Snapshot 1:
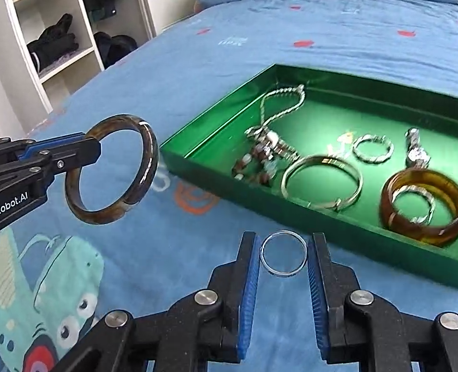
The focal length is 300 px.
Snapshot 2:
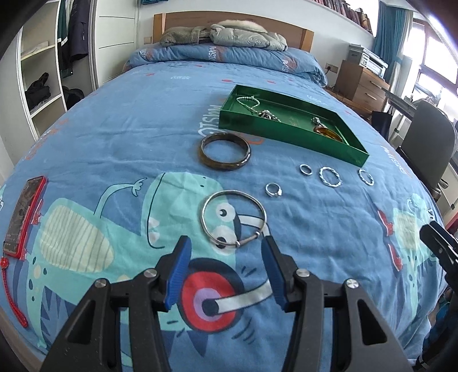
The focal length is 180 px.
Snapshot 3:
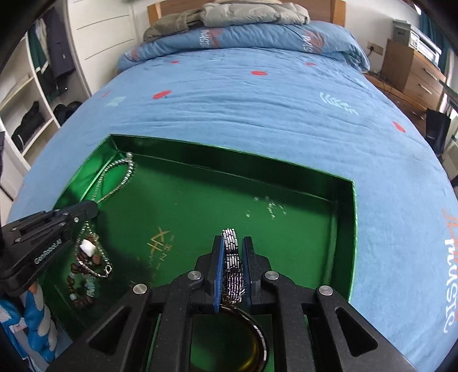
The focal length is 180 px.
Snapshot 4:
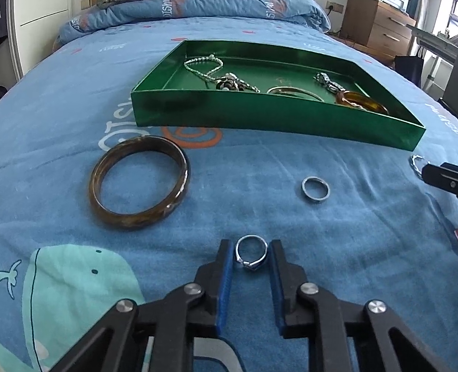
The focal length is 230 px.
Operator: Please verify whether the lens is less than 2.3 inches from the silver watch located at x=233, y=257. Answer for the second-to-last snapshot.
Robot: No
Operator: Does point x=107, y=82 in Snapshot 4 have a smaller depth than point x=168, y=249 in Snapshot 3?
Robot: No
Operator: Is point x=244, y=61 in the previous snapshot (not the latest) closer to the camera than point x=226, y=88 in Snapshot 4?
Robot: No
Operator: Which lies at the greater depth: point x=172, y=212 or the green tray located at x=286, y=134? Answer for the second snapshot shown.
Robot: green tray located at x=286, y=134
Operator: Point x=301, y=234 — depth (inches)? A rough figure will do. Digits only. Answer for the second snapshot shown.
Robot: 7
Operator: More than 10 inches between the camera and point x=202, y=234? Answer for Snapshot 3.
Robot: No
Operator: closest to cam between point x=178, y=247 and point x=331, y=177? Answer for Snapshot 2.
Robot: point x=178, y=247
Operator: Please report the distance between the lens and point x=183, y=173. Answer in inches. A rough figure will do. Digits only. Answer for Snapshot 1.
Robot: 12
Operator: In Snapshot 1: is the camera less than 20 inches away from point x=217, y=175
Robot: Yes
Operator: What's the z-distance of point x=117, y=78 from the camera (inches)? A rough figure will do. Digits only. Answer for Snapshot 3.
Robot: 24
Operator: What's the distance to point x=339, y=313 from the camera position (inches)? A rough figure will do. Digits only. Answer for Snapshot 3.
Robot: 2
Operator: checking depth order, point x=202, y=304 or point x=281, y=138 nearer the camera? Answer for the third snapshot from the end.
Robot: point x=202, y=304
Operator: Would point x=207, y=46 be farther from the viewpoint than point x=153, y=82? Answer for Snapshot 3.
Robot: Yes
